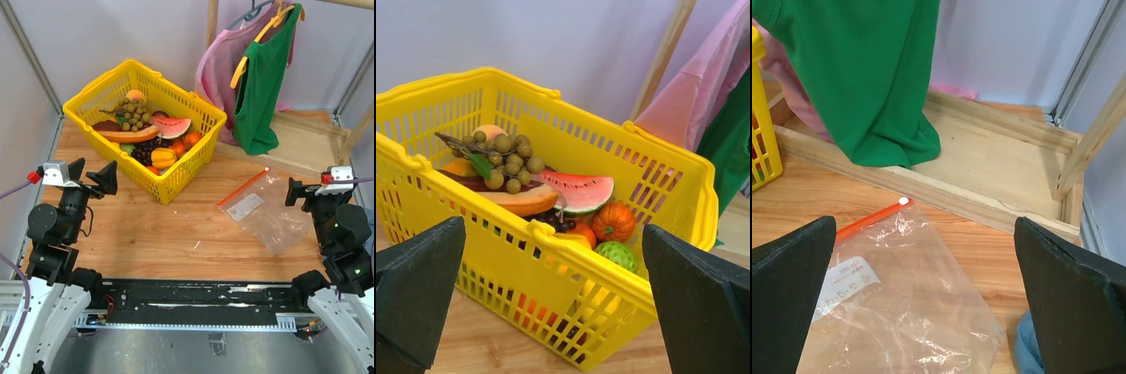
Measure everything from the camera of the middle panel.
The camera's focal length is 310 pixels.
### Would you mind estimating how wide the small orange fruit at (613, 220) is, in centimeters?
I'd estimate 8.0 centimeters.

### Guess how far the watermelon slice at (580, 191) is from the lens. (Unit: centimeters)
It's about 52.1 centimeters away.

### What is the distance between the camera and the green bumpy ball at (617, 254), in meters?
About 0.499 meters.

